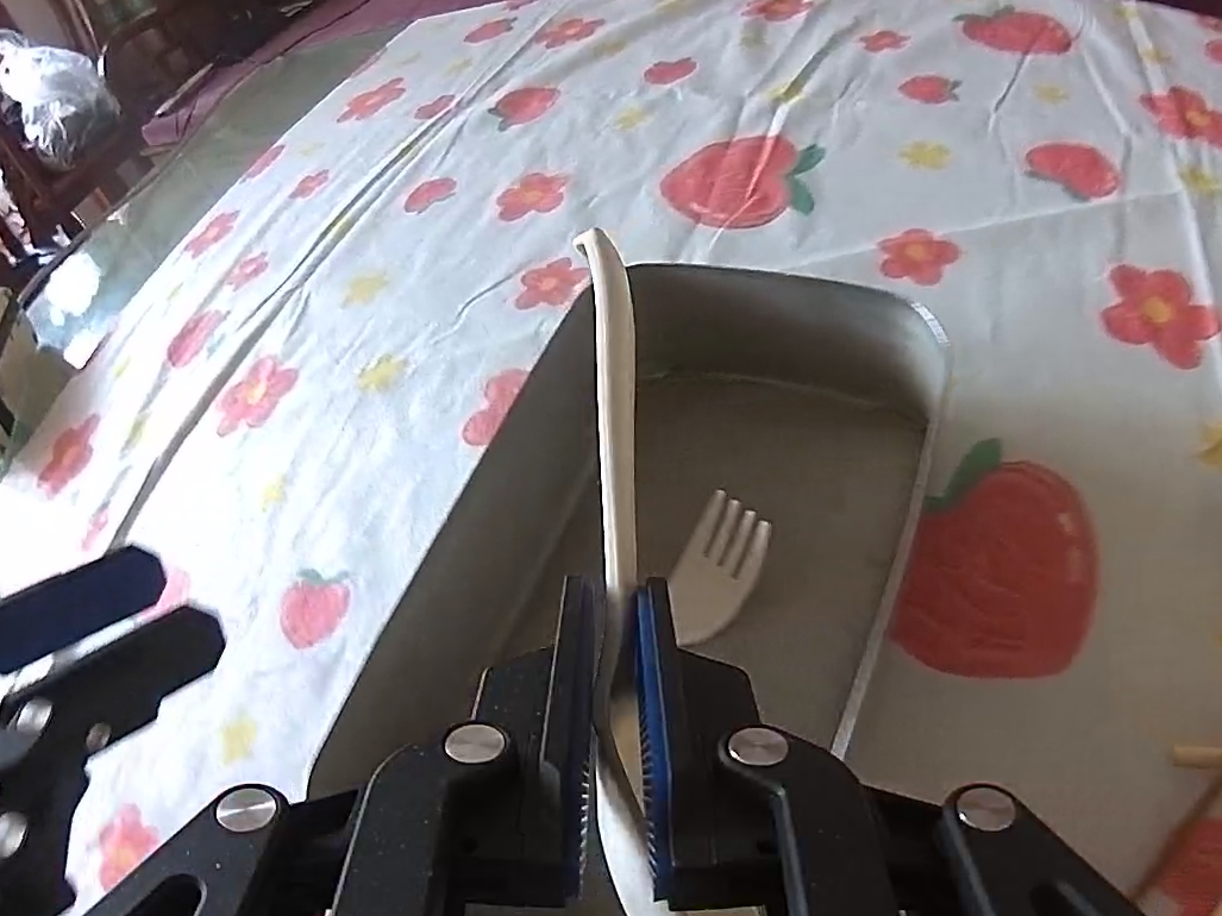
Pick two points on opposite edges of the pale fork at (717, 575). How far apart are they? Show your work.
Actual size ~ 2.6 cm
Opposite edges: (679, 555), (751, 593)
Size in pixels = sqrt((751 - 679)**2 + (593 - 555)**2) = 81 px
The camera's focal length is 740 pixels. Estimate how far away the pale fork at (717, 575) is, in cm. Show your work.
Distance = focal length * actual size / size in pixels = 740 * 2.6 / 81 = 23.8 cm
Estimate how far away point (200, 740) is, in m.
0.239
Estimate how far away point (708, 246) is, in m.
0.323
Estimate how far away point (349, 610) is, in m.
0.259
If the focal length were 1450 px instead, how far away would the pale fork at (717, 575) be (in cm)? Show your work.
Distance = focal length * actual size / size in pixels = 1450 * 2.6 / 81 = 46.5 cm
